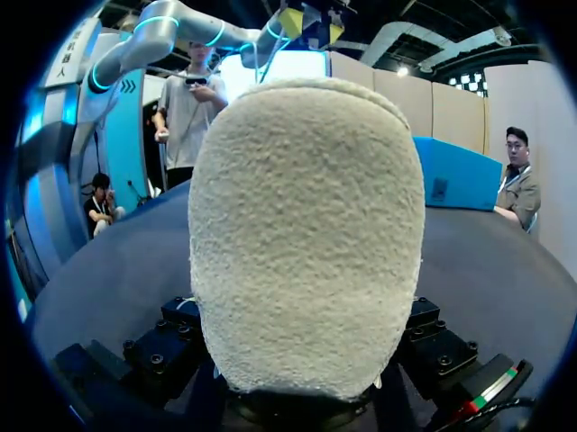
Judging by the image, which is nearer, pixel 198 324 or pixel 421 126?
pixel 198 324

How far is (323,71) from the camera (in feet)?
4.618

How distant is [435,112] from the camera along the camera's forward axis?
64.90 inches

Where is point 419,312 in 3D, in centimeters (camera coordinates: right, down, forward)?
(5.1, 3.9, 6.3)

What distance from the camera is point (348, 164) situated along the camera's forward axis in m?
0.044

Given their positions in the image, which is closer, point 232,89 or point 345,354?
point 345,354

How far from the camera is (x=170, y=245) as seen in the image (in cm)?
19.8

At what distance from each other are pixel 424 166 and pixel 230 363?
0.419 meters

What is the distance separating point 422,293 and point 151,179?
293.9cm

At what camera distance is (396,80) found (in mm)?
1635

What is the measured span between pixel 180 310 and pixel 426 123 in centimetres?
266.2

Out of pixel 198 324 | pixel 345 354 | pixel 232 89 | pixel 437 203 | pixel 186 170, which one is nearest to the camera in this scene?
pixel 345 354

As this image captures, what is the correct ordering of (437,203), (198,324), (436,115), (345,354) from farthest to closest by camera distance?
(436,115) > (437,203) > (198,324) > (345,354)

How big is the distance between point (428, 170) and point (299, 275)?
38.4 cm

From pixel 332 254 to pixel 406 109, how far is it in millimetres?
2534

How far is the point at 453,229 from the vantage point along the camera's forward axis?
0.238m

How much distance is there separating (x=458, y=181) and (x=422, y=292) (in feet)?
1.083

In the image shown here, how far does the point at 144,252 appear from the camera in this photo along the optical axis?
17.8cm

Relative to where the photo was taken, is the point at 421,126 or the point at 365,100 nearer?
the point at 365,100

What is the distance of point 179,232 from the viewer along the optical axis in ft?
0.748

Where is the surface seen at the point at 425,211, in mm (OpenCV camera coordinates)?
(241, -20, 311)

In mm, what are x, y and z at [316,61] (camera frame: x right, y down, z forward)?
(151, -1553, 1355)

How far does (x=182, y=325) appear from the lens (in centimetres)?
6.2
